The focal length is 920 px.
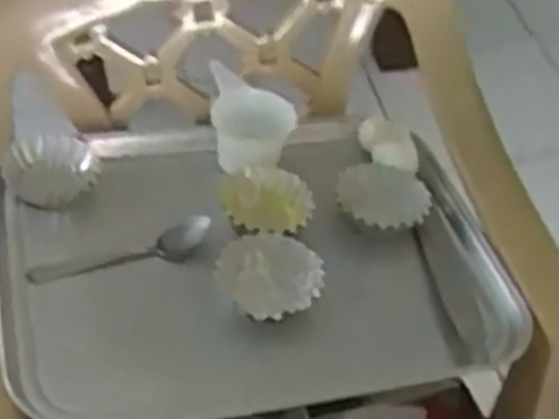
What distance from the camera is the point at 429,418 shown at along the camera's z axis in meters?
0.89

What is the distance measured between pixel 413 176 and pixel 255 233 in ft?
0.59

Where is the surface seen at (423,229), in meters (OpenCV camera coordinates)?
(0.138, 0.020, 0.897)

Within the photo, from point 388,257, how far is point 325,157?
0.445 feet

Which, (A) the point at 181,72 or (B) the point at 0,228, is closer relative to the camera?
(B) the point at 0,228

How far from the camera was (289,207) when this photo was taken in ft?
2.96

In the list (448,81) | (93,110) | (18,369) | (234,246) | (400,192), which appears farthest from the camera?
(448,81)

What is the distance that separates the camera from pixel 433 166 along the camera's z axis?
96.8 cm

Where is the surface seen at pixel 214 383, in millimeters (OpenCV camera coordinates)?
(-51, 139, 728)

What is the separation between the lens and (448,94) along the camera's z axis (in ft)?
4.20

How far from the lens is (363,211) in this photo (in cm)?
91.9

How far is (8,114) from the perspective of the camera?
38.45 inches

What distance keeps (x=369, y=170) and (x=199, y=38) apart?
0.23 m

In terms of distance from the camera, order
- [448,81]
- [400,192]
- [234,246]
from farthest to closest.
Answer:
[448,81]
[400,192]
[234,246]

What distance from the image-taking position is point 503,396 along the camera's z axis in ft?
2.92

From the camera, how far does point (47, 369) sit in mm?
736

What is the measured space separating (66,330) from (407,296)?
319 mm

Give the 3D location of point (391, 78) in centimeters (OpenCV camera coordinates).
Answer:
(22.7, -26.7, 189.4)

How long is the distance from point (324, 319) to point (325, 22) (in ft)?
1.24

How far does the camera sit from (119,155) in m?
0.95

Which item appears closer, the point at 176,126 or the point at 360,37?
the point at 176,126

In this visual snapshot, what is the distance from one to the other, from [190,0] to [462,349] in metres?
0.51
